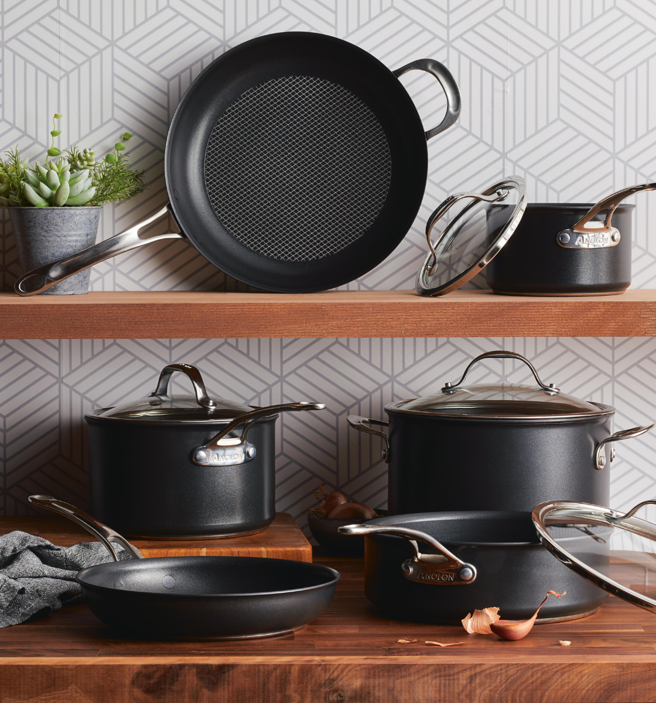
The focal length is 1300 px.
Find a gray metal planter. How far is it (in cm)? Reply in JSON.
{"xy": [55, 239], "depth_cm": 151.1}
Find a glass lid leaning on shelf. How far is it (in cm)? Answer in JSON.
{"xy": [469, 235], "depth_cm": 152.7}
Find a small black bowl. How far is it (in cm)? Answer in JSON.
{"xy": [337, 538], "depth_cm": 156.8}
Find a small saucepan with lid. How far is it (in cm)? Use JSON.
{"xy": [183, 463], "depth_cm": 144.7}
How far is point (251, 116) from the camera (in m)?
1.56
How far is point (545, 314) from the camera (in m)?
1.44
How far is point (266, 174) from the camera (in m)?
1.57
